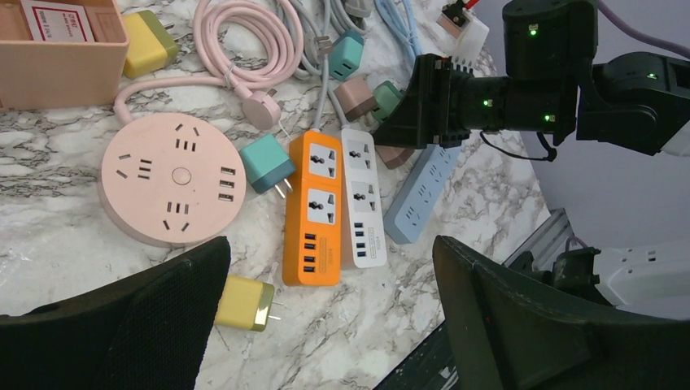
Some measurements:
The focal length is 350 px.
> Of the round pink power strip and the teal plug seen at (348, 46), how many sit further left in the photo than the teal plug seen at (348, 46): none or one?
one
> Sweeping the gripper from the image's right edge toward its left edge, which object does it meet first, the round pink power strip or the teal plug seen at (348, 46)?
the teal plug
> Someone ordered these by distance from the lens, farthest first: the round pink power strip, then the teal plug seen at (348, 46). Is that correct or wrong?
wrong
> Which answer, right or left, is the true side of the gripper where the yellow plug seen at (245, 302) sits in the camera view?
left
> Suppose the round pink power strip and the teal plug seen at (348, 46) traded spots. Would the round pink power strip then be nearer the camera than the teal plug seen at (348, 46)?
no
